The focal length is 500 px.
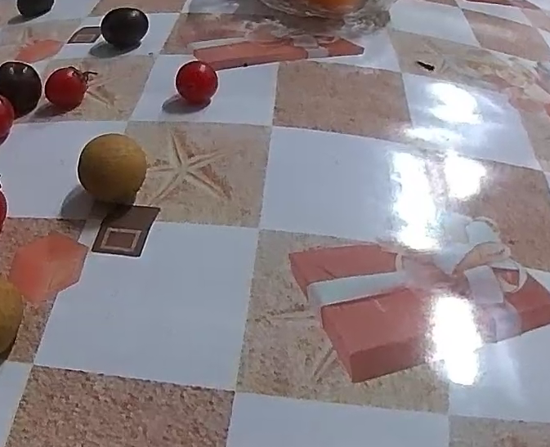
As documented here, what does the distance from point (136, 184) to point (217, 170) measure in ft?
0.116

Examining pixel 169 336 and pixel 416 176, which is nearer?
pixel 169 336

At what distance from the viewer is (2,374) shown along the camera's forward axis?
0.445ft

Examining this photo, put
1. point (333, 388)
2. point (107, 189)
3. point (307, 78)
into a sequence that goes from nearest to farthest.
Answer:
point (333, 388) < point (107, 189) < point (307, 78)

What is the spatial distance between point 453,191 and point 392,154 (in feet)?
0.100

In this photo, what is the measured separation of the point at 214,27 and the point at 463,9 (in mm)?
193

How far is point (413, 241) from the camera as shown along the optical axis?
0.594ft

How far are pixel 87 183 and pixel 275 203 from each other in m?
0.070

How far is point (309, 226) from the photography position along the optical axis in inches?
7.17

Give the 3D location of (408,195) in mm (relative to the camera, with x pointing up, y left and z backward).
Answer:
(12, -53, -197)

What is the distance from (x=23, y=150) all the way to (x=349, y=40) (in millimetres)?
190

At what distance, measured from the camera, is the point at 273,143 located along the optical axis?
213mm

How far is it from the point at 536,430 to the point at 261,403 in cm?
8.9

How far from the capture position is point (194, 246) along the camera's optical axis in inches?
6.82

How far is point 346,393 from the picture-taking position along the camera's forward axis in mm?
140

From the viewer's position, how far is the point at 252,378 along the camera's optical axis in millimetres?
141

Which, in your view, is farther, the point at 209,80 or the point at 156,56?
the point at 156,56

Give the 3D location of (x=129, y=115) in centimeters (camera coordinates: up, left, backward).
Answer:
(5.2, 6.6, -22.5)

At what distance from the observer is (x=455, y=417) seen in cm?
13.6

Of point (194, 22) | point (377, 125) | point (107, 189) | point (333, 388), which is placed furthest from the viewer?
point (194, 22)

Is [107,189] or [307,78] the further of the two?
[307,78]

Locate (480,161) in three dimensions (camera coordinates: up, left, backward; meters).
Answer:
(0.032, -0.094, -0.217)

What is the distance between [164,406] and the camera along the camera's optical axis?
13.3 centimetres
